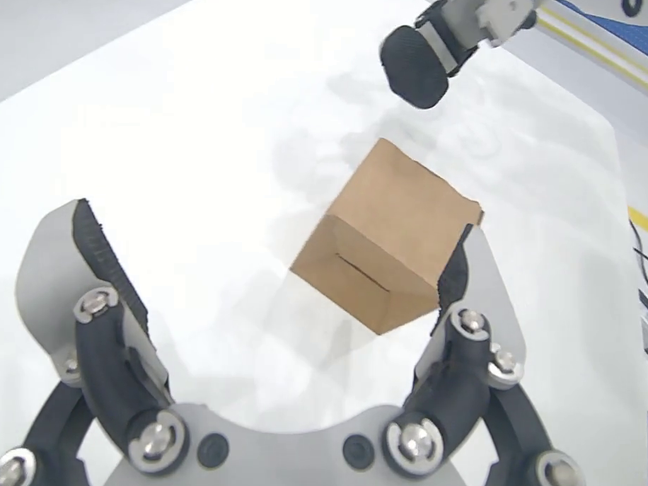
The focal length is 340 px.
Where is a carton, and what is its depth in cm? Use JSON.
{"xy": [388, 236], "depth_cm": 18.1}
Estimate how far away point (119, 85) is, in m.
0.291
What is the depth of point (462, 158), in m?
0.369
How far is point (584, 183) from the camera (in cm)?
41.5
